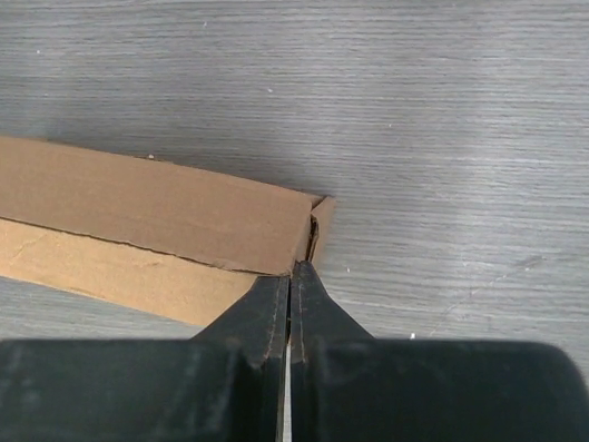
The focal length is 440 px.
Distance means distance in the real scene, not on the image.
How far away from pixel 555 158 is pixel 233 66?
0.182 meters

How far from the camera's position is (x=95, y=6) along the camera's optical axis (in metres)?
0.254

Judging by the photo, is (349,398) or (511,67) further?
(511,67)

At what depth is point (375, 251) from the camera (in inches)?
9.69

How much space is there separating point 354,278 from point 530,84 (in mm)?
140

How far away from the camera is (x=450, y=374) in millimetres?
33

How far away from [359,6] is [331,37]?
2.2 centimetres

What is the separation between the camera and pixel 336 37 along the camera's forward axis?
237mm

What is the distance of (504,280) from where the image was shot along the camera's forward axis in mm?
237

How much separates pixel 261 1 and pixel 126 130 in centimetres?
10.8

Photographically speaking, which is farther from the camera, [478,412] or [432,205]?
[432,205]

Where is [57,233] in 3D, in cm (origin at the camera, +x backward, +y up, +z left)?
(-15.4, -0.4, 8.4)

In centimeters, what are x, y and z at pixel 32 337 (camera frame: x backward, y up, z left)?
(-28.4, -7.6, 17.1)

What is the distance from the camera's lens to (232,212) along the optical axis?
160 mm

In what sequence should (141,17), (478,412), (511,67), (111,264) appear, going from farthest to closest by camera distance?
(141,17) > (511,67) > (111,264) > (478,412)

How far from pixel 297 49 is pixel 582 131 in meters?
0.157

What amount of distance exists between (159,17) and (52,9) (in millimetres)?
68

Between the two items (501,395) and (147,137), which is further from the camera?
(147,137)

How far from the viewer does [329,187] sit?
0.806 ft

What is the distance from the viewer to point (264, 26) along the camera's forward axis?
0.242 meters

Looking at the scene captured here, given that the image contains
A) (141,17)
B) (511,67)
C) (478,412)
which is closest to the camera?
(478,412)

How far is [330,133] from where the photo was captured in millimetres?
243

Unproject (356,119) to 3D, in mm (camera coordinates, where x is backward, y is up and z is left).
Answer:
(-240, 56, -34)
